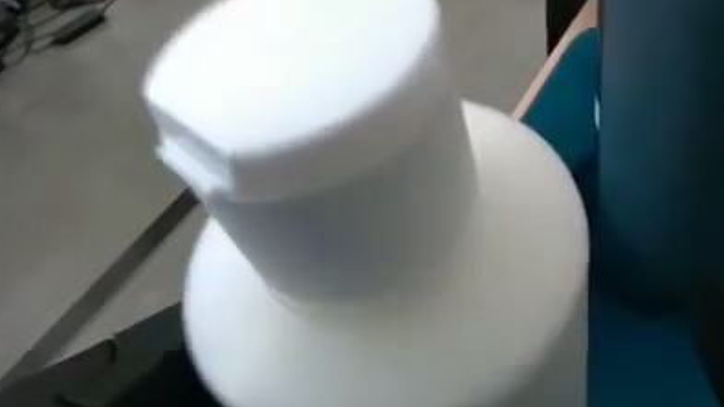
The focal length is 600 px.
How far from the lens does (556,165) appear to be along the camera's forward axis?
0.070 meters

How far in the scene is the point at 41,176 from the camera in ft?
5.859

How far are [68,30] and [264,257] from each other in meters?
2.553

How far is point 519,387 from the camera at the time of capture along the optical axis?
5.8 centimetres

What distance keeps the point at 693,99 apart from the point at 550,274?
0.089 metres

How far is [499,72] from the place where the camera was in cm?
154.1

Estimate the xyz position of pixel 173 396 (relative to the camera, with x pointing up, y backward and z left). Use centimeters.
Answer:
(-2.3, -7.5, 2.3)

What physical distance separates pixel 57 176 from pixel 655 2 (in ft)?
6.183

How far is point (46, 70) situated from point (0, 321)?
104.6 cm

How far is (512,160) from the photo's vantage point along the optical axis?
66 mm

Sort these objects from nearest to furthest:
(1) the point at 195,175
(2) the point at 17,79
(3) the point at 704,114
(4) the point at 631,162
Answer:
(1) the point at 195,175 < (3) the point at 704,114 < (4) the point at 631,162 < (2) the point at 17,79

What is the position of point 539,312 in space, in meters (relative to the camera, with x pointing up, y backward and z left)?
(-0.011, -0.059, -0.018)

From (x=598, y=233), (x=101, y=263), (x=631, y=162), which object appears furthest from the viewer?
(x=101, y=263)

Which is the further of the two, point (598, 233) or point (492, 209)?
point (598, 233)

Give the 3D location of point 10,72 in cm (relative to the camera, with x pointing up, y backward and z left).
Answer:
(46.3, -222.2, 122.9)

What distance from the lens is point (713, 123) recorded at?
0.419ft

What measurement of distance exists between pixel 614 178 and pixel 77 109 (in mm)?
2056

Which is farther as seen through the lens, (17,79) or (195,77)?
(17,79)

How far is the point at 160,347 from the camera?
0.077 meters

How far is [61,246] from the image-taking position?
1574 mm

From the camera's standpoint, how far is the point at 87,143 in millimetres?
1833

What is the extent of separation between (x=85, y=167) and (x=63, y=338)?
563 millimetres

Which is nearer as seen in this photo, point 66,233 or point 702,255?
point 702,255
